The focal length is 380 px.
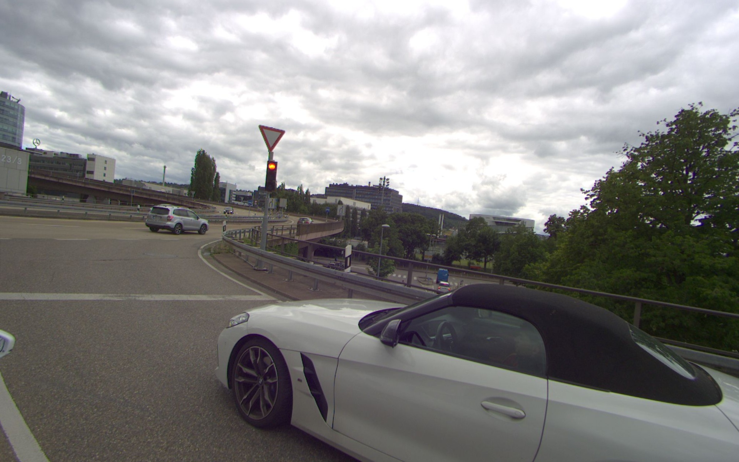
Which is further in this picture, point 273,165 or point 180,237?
point 180,237

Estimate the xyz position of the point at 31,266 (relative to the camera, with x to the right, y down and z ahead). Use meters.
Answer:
(-7.11, 0.50, 7.94)

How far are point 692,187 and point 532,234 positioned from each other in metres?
40.1

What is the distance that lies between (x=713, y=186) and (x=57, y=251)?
2235 cm

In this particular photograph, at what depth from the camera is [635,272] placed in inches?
549

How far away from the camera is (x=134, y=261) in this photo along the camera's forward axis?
1083 cm

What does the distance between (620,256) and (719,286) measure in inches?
118

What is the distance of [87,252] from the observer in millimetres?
11487

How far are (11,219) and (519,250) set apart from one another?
51.5 m

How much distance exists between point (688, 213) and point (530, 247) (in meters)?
39.0

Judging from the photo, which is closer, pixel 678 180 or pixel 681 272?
pixel 681 272

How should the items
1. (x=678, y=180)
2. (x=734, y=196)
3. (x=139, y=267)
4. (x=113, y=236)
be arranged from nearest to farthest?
(x=139, y=267), (x=734, y=196), (x=678, y=180), (x=113, y=236)

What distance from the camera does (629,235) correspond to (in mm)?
14001

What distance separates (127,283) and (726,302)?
1592cm

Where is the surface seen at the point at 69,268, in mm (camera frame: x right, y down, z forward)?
(-6703, 577, 8450)

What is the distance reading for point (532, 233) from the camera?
52.9 metres

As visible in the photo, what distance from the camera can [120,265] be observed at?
9.82 m

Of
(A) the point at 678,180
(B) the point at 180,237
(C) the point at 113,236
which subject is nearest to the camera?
(A) the point at 678,180

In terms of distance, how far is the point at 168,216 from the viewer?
22902 millimetres

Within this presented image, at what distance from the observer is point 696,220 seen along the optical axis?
14445mm

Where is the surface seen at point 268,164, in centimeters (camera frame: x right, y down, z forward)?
(-308, -223, 1144)

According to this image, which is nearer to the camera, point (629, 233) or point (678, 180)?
point (629, 233)

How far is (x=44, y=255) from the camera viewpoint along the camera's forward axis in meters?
9.72
